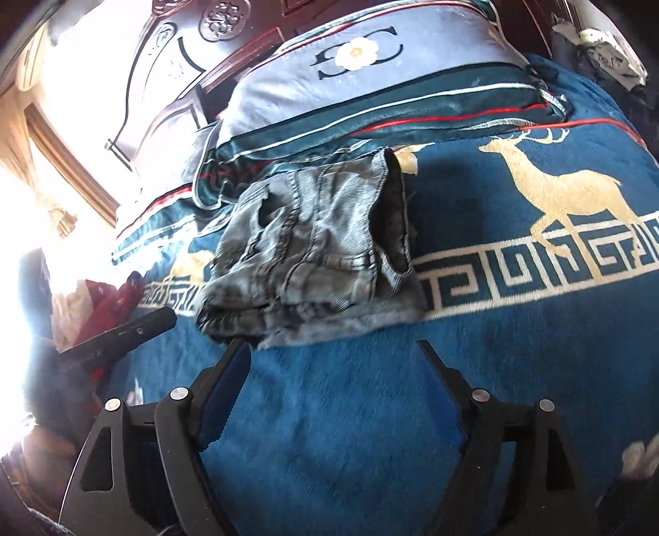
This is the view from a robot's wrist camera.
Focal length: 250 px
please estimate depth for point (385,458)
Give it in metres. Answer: 0.136
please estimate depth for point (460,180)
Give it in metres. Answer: 0.237
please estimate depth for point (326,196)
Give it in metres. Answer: 0.234
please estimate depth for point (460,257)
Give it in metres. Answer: 0.200
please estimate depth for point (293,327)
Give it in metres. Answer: 0.221
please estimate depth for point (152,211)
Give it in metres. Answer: 0.542
